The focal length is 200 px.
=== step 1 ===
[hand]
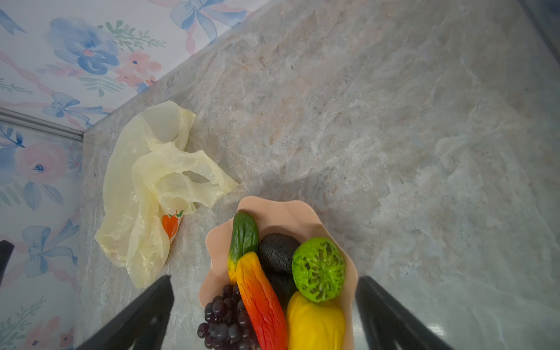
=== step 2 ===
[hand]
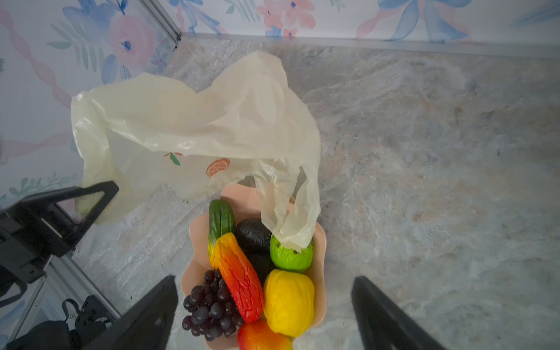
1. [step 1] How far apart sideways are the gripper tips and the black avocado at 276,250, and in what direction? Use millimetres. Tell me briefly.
12 millimetres to the right or so.
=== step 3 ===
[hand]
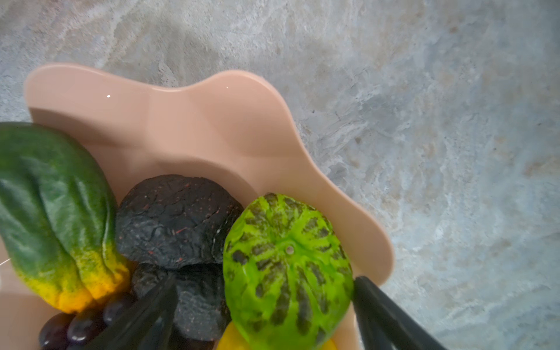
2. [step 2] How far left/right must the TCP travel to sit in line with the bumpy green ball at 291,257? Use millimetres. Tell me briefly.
About 31 millimetres to the right, I think.
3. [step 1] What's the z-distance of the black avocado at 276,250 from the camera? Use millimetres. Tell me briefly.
308 millimetres or so.
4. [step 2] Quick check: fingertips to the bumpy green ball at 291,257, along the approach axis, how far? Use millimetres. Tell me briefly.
The bumpy green ball at 291,257: 134 millimetres.
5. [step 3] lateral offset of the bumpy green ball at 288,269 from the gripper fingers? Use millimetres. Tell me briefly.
8 millimetres to the right.
